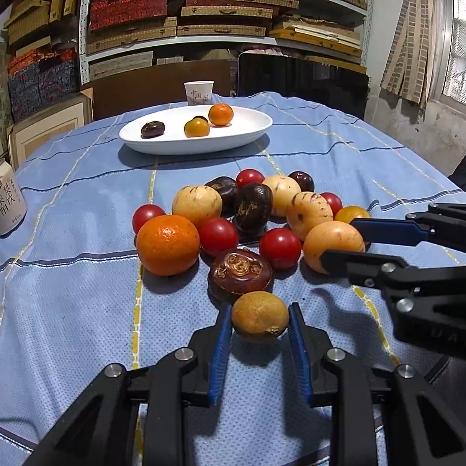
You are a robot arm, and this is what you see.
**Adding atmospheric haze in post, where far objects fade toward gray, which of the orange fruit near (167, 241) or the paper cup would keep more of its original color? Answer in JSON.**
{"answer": "the orange fruit"}

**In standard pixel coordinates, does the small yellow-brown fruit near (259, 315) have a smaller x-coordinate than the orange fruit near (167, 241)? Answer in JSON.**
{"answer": "no"}

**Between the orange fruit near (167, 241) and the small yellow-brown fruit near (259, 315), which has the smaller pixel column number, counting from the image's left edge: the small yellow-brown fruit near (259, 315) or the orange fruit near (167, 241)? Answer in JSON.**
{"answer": "the orange fruit"}

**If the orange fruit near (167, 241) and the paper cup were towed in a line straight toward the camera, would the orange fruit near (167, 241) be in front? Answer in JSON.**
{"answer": "yes"}

